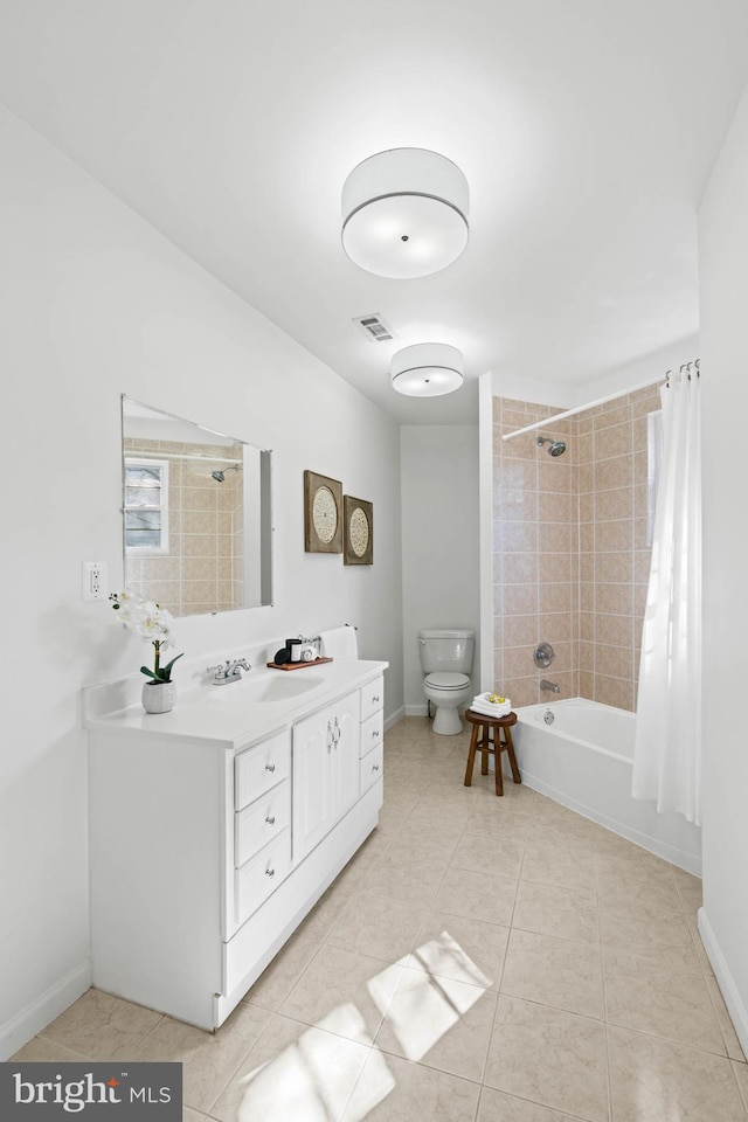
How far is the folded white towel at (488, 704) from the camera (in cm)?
314.5
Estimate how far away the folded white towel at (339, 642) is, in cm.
307.0
